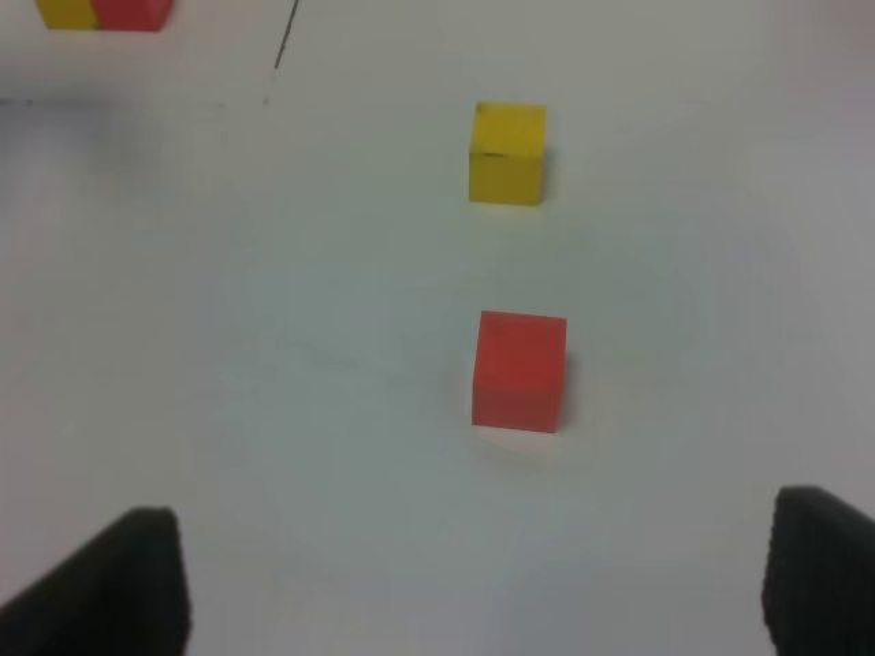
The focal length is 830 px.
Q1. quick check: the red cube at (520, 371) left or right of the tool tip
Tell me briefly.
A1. Going by the photo, right.

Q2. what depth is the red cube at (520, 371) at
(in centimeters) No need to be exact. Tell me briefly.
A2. Approximately 37 centimeters.

